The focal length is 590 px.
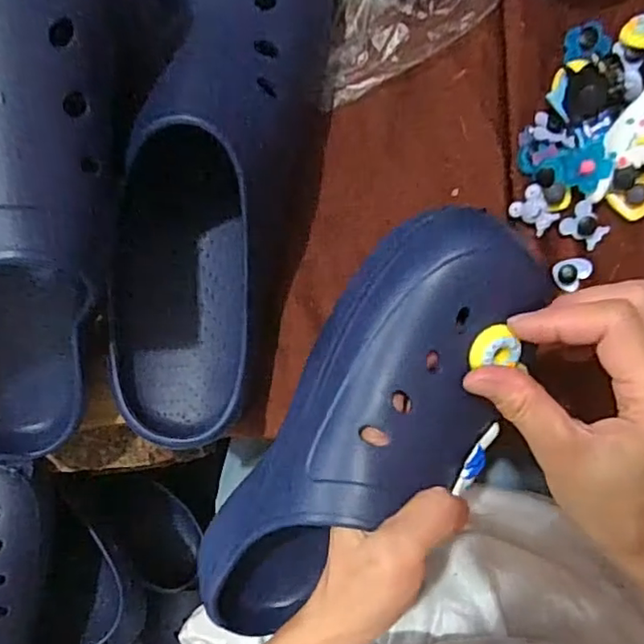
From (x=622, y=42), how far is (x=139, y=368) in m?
0.329

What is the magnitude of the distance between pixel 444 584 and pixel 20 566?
282 mm

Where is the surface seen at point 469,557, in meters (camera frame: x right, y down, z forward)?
(0.100, 0.160, 0.376)

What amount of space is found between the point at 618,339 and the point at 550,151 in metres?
0.161

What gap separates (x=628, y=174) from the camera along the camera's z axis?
35.8 centimetres

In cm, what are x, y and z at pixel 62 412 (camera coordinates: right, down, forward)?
(-15.7, 5.8, 35.4)

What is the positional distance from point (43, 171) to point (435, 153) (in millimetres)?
220

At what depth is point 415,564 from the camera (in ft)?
0.741

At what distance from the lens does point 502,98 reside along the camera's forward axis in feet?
1.260

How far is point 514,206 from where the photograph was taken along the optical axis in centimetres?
37.4

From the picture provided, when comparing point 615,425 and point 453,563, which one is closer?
point 615,425

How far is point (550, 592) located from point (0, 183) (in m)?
0.385

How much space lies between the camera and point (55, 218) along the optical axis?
27.4 centimetres

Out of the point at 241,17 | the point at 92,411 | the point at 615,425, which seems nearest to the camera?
the point at 615,425

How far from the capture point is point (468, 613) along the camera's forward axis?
1.148 ft

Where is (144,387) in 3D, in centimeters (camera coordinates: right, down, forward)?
(-10.8, 4.3, 35.9)

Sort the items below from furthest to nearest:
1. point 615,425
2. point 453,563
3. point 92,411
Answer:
point 92,411 → point 453,563 → point 615,425

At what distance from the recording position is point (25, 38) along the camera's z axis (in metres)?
0.256

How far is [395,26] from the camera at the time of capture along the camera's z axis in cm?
38.8

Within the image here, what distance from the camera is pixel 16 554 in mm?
366

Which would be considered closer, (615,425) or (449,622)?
(615,425)

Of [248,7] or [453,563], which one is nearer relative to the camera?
[248,7]

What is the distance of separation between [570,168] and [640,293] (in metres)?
0.126
